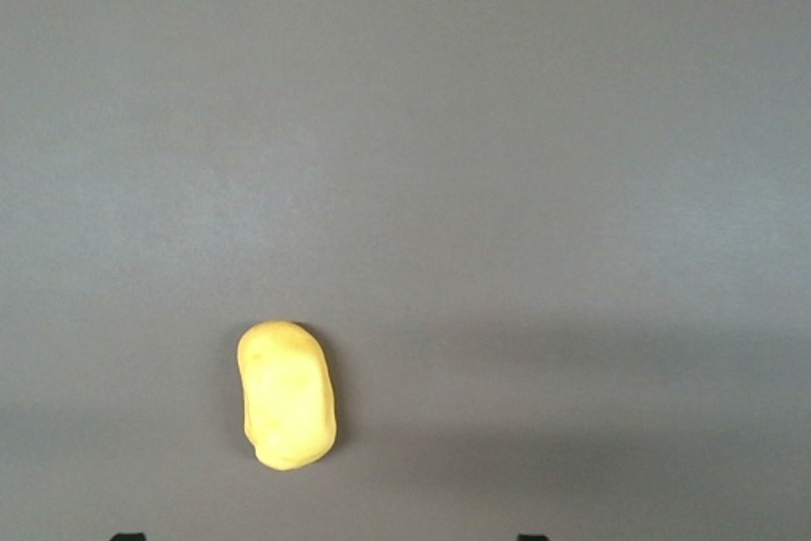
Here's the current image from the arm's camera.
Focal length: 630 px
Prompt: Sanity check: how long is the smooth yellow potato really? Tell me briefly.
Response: I'd say 8.9cm.

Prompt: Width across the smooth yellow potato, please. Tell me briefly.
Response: roughly 5.2cm

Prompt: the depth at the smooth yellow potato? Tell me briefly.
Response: Estimated at 36.5cm.

